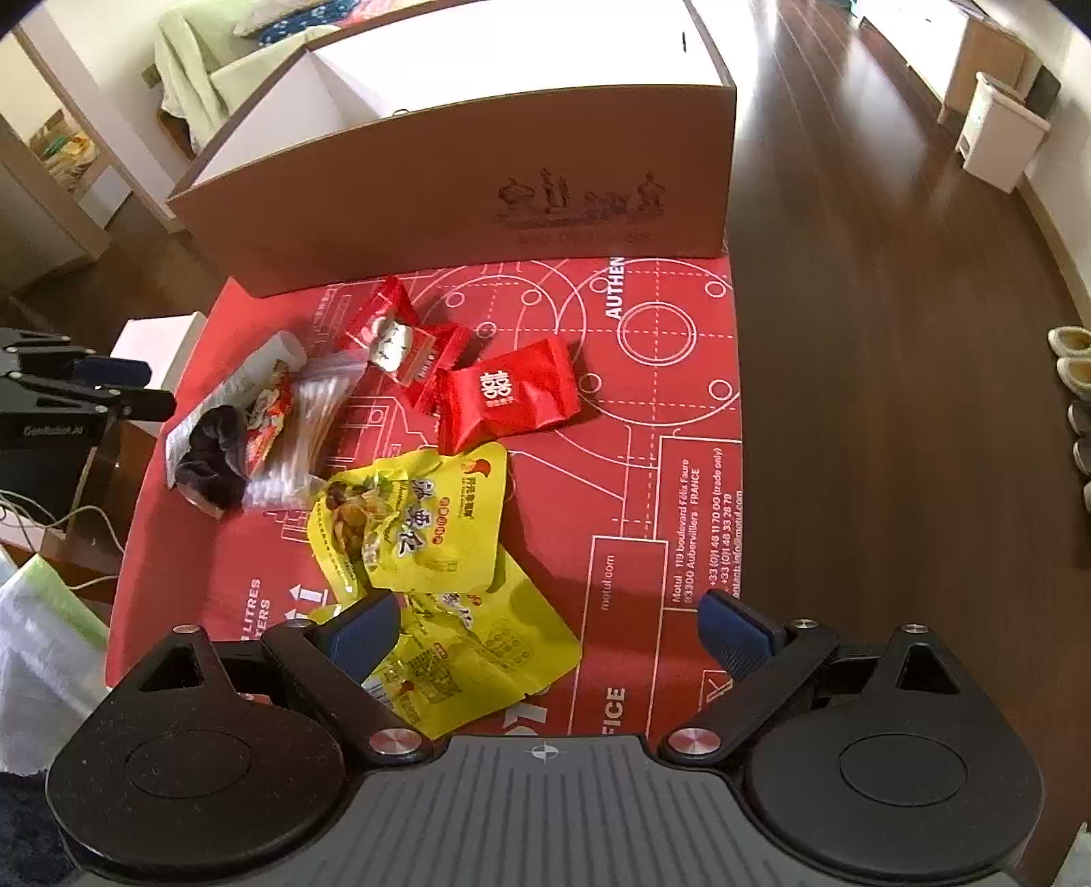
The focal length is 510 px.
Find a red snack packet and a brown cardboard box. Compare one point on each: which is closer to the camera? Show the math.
Red snack packet: at (517, 392), depth ≈ 24.4 cm
Brown cardboard box: at (441, 134), depth ≈ 20.4 cm
Comparison: 20.4 < 24.4
Answer: brown cardboard box
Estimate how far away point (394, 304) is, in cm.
26.3
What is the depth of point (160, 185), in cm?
133.9
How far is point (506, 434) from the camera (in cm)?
25.0
